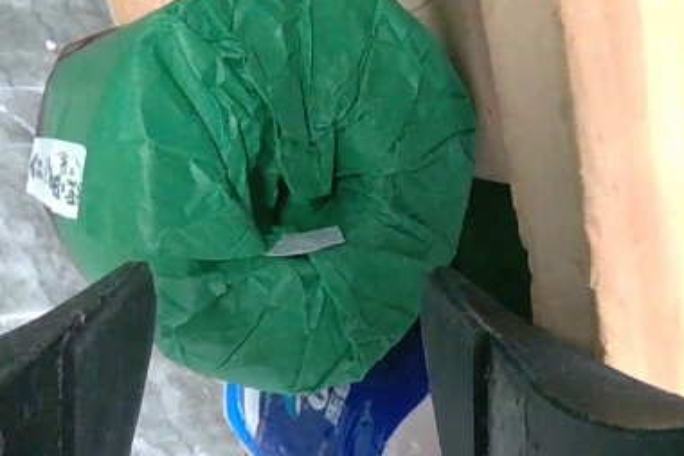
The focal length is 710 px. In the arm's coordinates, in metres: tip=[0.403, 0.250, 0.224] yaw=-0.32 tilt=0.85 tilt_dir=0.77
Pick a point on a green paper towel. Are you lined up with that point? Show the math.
Green paper towel: at (267, 188)
Where the gripper would land if lowered vertically: (260, 249)
Gap right in the image ≈ 0.004 m
Gap up in the image ≈ 0.014 m
Image right, in the arm's axes = (cos(yaw), sin(yaw)) = (cos(-0.32), sin(-0.32)) = (0.949, -0.315)
Image up, in the arm's axes = (-sin(yaw), cos(yaw)) = (0.315, 0.949)
Move = gap right × image right + gap up × image up = 0.004 × (0.949, -0.315) + 0.014 × (0.315, 0.949) = (0.008, 0.012) m
New position = tip + move = (0.403, 0.250) + (0.008, 0.012) = (0.411, 0.262) m
Length of the move = √(0.008² + 0.012²) = 0.014 m
Lined up (within 0.02 m)? 0.014 < 0.02, so yes
